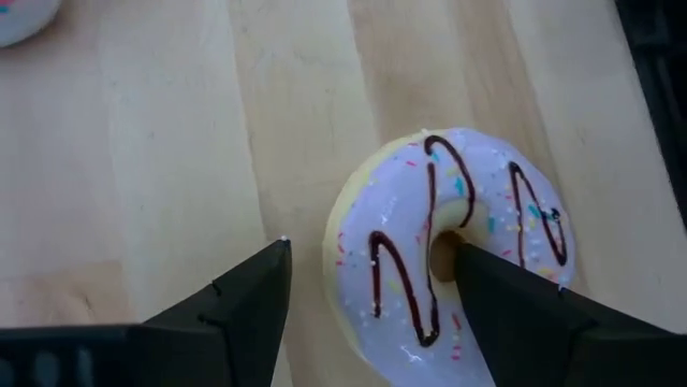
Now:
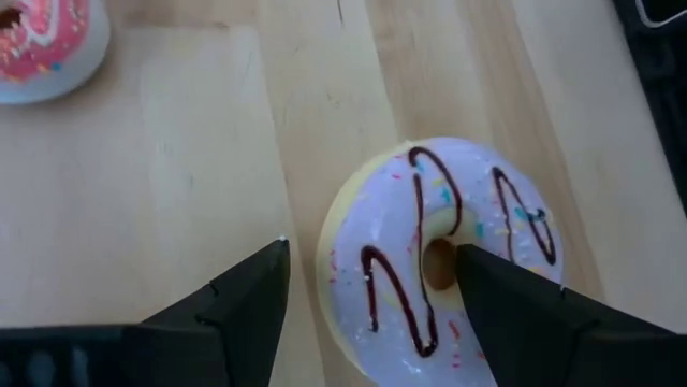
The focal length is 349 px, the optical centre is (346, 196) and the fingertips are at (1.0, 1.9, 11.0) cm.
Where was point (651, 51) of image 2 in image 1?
[643, 21]
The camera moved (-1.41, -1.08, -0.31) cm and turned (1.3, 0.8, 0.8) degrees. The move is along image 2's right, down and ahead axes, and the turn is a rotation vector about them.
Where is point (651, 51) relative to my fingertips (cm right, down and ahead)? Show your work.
Match in image 1: (643, 21)
Lens distortion: small
Corrected for the turn = (643, 21) rotated by (-1.3, -0.8, -0.8) degrees = (629, 29)
Shift in x = 629 - 651 = -22 px
Pixels from centre = 629 - 346 = 283 px
Depth = (focal length * move right - pixels from centre * move ahead) / shift = (349 * (-1.41) - 283 * (-0.31)) / (-22) = (-492.09 - (-87.73)) / (-22) = -404.36 / (-22) = 18.4 cm
Right of the camera ≈ 16.3 cm
Down from the camera ≈ -7.8 cm
From the fingertips = (right, down, depth) - fingertips = (16.3, -7.8, 18.4) - (1.0, 1.9, 11.0) = (15.3, -9.7, 7.4) cm
Is that point where the fingertips would close? no
